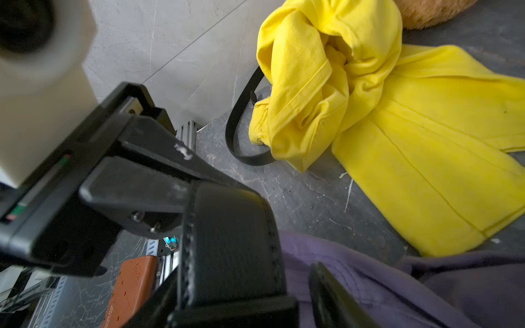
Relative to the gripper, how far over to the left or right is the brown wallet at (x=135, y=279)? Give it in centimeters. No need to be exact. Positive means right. -24
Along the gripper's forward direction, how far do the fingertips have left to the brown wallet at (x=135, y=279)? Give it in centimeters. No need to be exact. 17
